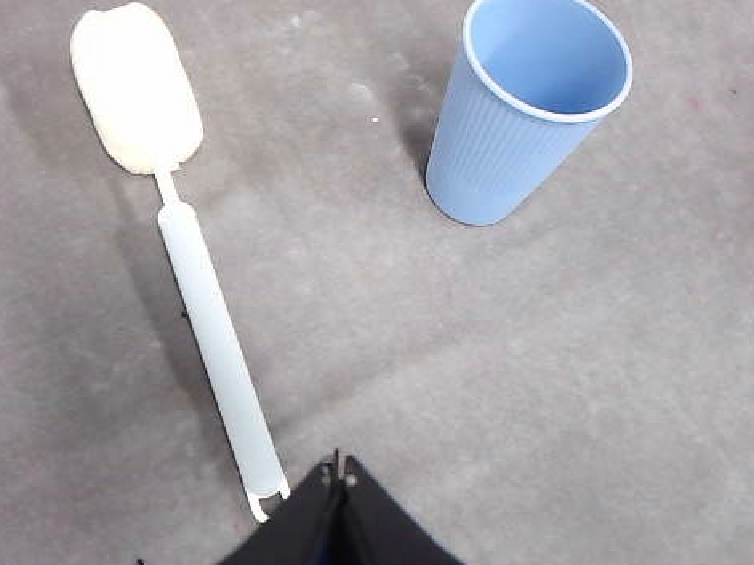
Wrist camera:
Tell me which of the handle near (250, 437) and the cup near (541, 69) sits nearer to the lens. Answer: the handle
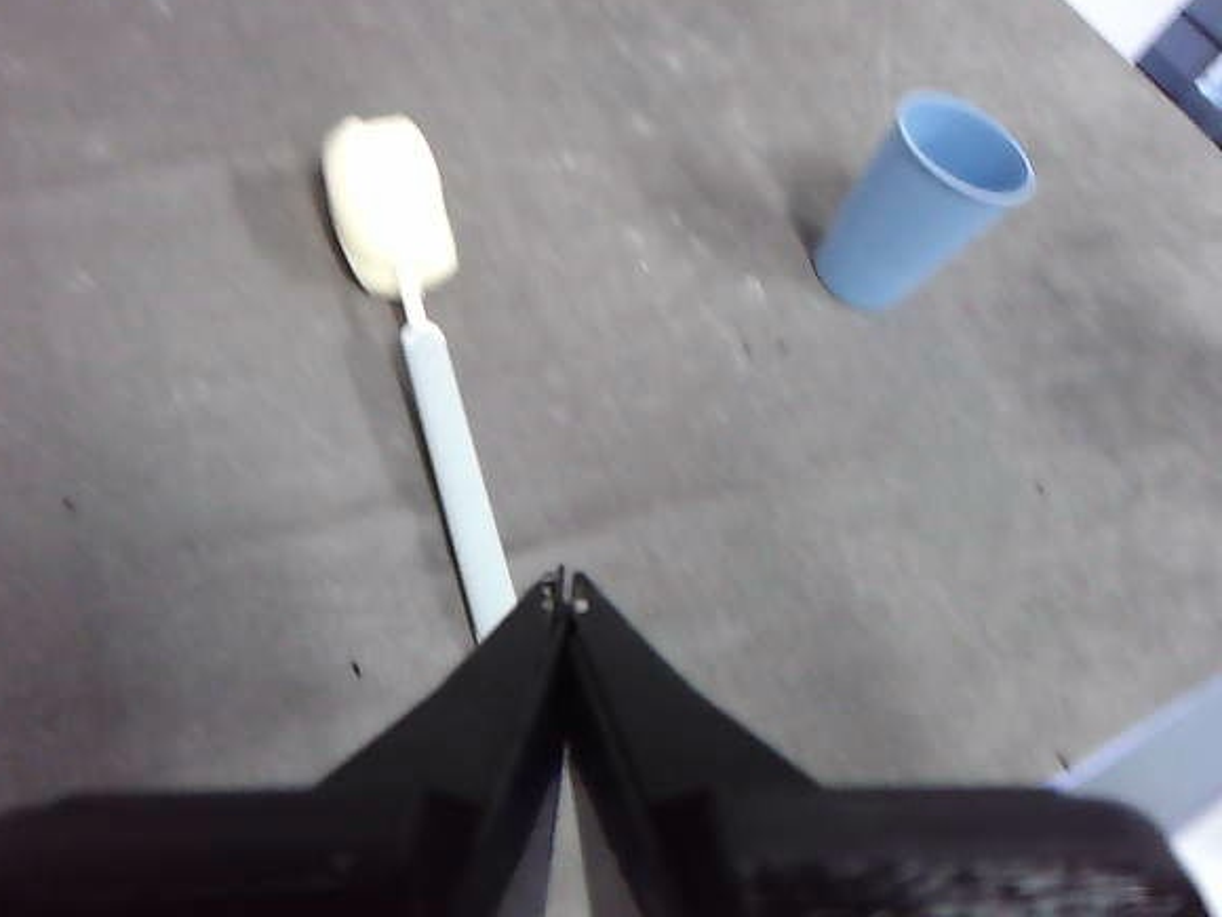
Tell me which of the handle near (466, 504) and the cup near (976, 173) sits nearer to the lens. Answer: the handle
